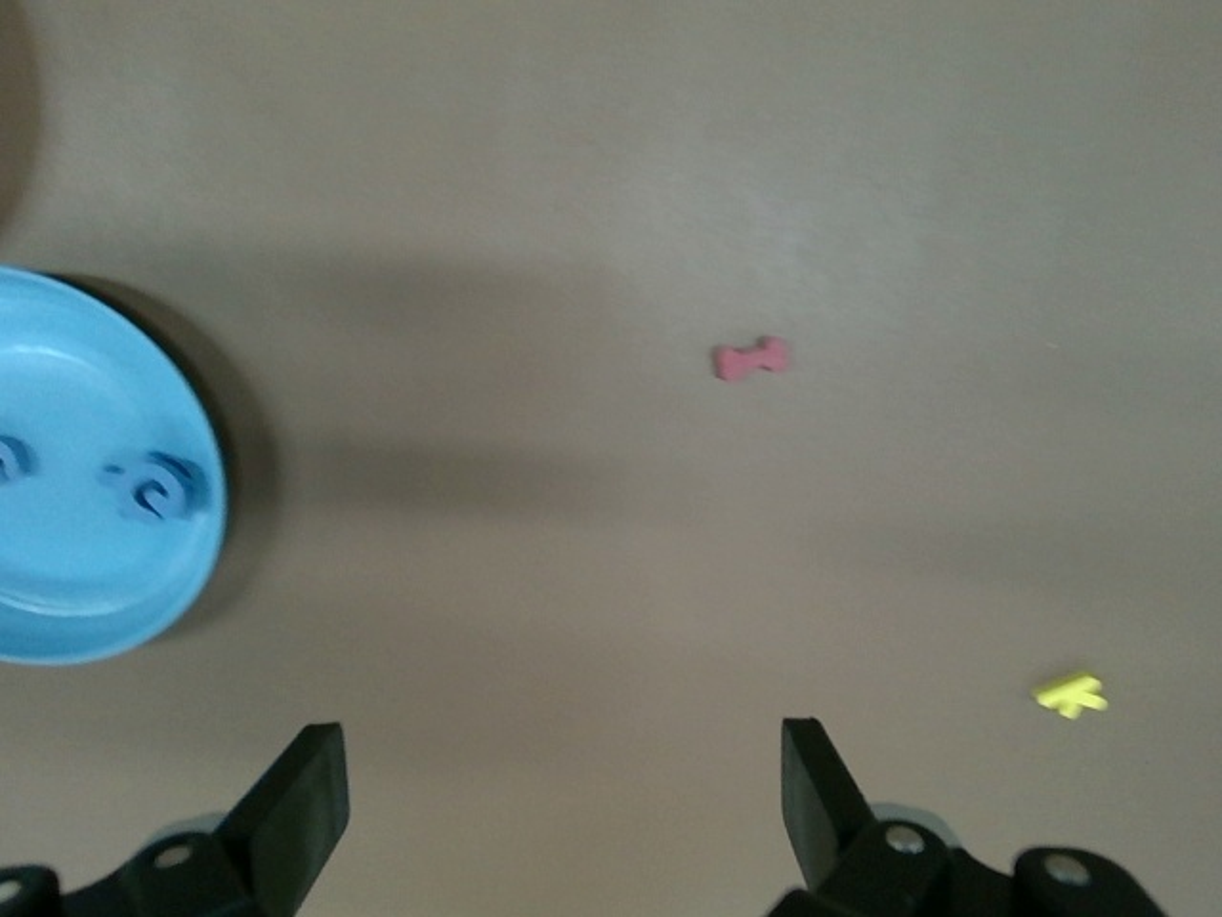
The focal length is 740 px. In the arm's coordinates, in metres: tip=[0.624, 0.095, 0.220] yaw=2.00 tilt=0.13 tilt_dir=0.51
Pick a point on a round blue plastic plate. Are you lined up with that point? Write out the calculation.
Round blue plastic plate: at (111, 472)
Going straight down, the gripper lands at: (584, 470)
Offset right in the image ≈ -0.234 m
Offset up in the image ≈ 0.006 m
Image right, in the arm's axes = (cos(yaw), sin(yaw)) = (cos(2.00), sin(2.00)) = (-0.416, 0.909)
Image up, in the arm's axes = (-sin(yaw), cos(yaw)) = (-0.909, -0.416)
Move = offset right * image right + offset up * image up = -0.234 * (-0.416, 0.909) + 0.006 * (-0.909, -0.416) = (0.092, -0.215) m
New position = tip + move = (0.624, 0.095) + (0.092, -0.215) = (0.716, -0.120) m
Distance to move = sqrt(0.092^2 + (-0.215)^2) = 0.234 m
Lined up (within 0.02 m)? 0.234 >= 0.02, so no
